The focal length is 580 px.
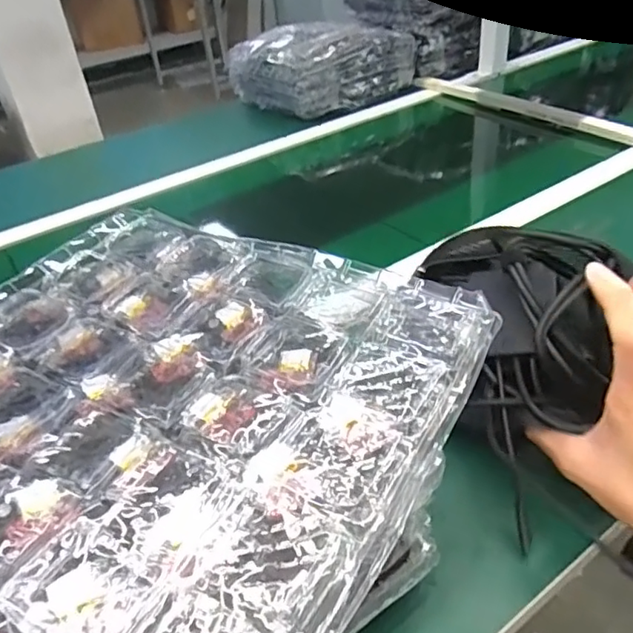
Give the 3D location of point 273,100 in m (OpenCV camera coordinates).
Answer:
(-0.082, -0.411, 1.107)

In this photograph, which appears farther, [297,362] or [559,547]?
[559,547]

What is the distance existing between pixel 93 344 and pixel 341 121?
2.734 ft

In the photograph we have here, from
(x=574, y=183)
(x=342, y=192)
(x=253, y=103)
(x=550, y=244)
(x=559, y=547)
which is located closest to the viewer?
(x=559, y=547)

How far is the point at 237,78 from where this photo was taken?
1.168m

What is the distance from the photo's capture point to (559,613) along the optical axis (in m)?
1.004

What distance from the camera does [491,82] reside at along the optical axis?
3.940ft

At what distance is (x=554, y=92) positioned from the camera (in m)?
1.422

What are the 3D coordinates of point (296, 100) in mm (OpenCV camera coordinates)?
(-37, -388, 1046)

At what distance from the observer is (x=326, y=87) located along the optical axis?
105.3 centimetres

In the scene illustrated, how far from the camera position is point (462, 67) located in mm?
1218

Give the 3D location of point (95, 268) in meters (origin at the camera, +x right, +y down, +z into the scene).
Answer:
(-0.161, -0.035, 0.425)

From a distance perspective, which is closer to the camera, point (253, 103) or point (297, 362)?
point (297, 362)

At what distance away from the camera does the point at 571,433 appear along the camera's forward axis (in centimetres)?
37.6

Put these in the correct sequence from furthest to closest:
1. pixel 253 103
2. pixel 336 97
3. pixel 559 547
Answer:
pixel 253 103 > pixel 336 97 > pixel 559 547

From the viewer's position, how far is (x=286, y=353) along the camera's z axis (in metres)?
0.332

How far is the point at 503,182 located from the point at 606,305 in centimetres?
115.8

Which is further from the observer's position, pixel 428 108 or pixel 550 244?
pixel 428 108

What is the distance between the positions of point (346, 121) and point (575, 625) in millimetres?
963

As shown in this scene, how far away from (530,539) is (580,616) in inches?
30.42

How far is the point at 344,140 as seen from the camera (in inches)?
43.66

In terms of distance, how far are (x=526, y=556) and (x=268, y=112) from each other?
1022 mm

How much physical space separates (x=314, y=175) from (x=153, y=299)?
0.798 m
